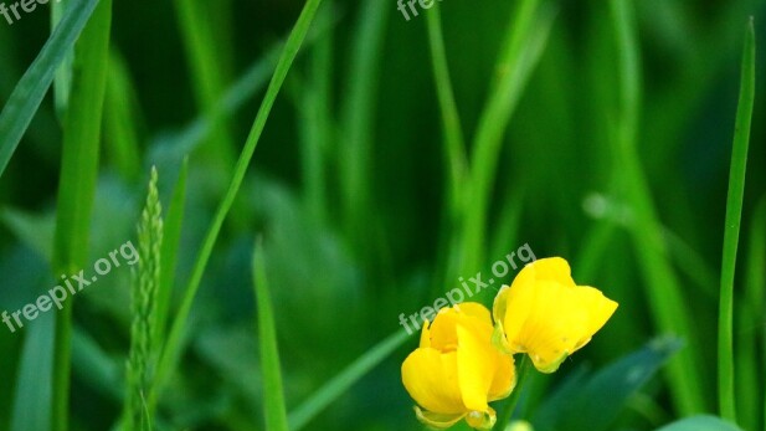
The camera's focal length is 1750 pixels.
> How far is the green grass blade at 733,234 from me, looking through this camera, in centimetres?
Approx. 31.5 centimetres.
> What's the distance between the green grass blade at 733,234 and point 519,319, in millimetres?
Approx. 45 millimetres.
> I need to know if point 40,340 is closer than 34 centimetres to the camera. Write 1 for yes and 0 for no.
0
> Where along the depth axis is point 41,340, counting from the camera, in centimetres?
Approx. 42.6 centimetres.
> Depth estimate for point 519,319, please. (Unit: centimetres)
Approx. 29.8 centimetres.
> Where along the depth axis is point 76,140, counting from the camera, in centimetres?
Approx. 37.6 centimetres.
